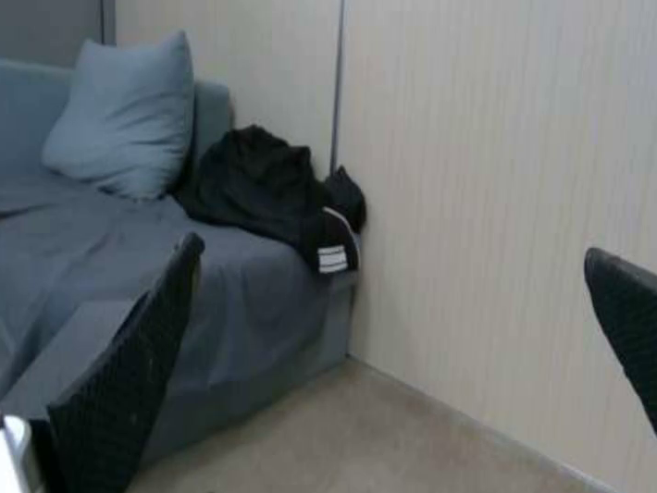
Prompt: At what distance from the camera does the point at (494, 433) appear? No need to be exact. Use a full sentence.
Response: The z-distance from the camera to the point at (494, 433) is 3ft.

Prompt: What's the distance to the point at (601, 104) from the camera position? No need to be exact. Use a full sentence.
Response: The camera is separated from the point at (601, 104) by 3ft.

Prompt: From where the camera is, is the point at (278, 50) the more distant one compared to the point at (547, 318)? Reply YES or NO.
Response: YES

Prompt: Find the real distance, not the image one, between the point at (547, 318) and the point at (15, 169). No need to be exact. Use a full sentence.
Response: The point at (547, 318) and the point at (15, 169) are 5ft apart.

